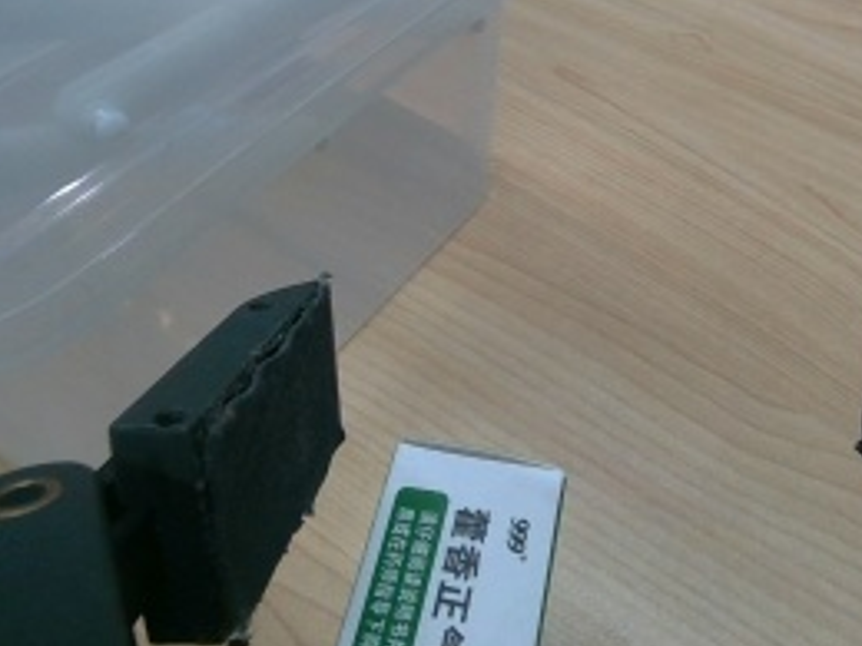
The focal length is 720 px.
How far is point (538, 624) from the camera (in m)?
0.102
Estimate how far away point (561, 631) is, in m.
0.185
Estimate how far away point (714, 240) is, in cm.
26.6
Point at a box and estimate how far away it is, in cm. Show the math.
Pixel: (445, 614)
Endpoints: (367, 555), (544, 585)
Size in pixels = sqrt((544 - 367)^2 + (585 - 555)^2) = 180 px
Real size ≈ 2.6 cm
Depth = focal length * real size / size in pixels = 720 * 2.6 / 180 = 10.4 cm
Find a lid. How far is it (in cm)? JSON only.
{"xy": [97, 24], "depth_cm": 11.5}
